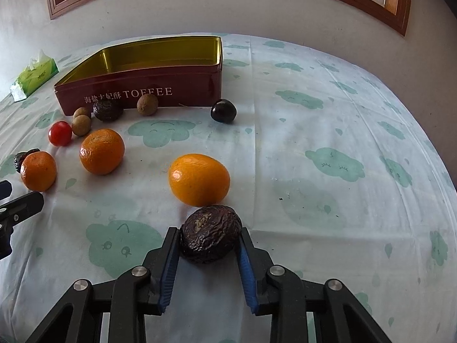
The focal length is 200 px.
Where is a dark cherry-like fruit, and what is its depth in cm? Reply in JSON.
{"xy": [223, 111], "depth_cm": 18.8}
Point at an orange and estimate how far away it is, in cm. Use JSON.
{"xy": [198, 179], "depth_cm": 12.3}
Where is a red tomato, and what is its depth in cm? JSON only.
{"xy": [59, 133], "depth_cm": 17.3}
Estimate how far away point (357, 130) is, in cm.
20.6
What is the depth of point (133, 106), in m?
0.22
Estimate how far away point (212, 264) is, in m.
0.12
